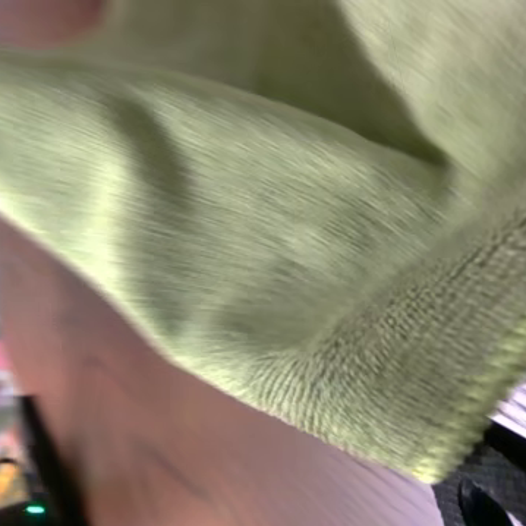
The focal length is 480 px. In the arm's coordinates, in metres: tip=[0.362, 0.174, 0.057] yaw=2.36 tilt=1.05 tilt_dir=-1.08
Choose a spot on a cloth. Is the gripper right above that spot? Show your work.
Cloth: pixel (345, 182)
Spot straight below the gripper: (410, 369)
Offset right in the picture ≈ -0.011 m
Offset up in the picture ≈ 0.050 m
Picture right, in the arm's axes = (cos(yaw), sin(yaw)) = (cos(2.36), sin(2.36)) = (-0.710, 0.704)
Picture up, in the arm's axes = (-sin(yaw), cos(yaw)) = (-0.704, -0.710)
Move = offset right × picture right + offset up × picture up = -0.011 × (-0.710, 0.704) + 0.050 × (-0.704, -0.710) = (-0.027, -0.043) m
New position = tip + move = (0.362, 0.174) + (-0.027, -0.043) = (0.335, 0.131) m
Length of the move = √((-0.027)² + (-0.043)²) = 0.051 m
Lined up (within 0.02 m)? 0.051 ≥ 0.02, so no
